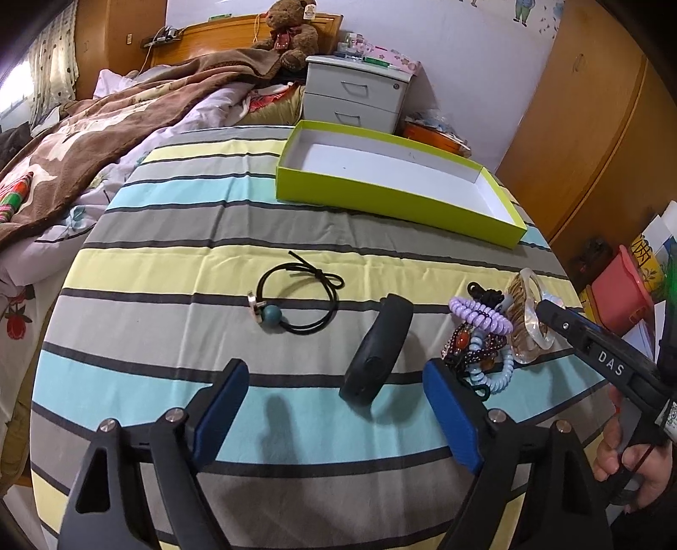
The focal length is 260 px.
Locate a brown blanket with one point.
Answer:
[126,114]

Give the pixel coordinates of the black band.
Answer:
(376,351)

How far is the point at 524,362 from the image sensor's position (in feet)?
0.529

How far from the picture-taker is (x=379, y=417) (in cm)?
13.5

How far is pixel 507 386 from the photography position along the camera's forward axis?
0.157 m

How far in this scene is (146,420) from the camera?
10.6cm

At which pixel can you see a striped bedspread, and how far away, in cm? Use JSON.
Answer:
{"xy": [169, 236], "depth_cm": 18.2}

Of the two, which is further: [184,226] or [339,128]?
[339,128]

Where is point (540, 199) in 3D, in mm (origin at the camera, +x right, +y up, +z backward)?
(744, 331, -679)

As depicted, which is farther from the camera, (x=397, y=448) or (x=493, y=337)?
(x=493, y=337)

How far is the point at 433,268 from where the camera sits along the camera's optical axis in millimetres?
210

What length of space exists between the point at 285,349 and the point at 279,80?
1162 mm

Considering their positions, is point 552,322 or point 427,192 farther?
point 427,192

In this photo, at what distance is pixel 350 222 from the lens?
0.225 meters

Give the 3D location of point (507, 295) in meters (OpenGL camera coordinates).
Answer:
(0.142, -0.004, -0.180)

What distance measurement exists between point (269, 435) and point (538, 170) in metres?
1.151

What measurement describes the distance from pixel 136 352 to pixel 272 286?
105 millimetres

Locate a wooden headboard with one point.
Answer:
(237, 31)

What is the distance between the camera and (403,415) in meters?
0.137

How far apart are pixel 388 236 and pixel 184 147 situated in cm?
30.1

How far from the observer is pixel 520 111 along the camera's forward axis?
2.803ft
